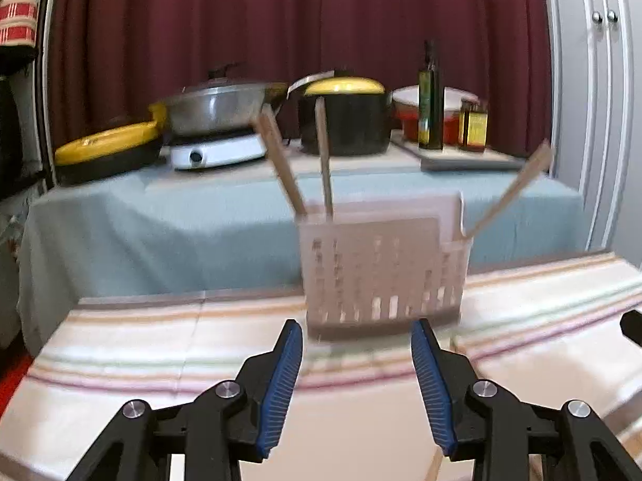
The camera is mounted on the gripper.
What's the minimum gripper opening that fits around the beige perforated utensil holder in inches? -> 7
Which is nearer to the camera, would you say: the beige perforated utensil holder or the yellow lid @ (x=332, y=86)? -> beige perforated utensil holder
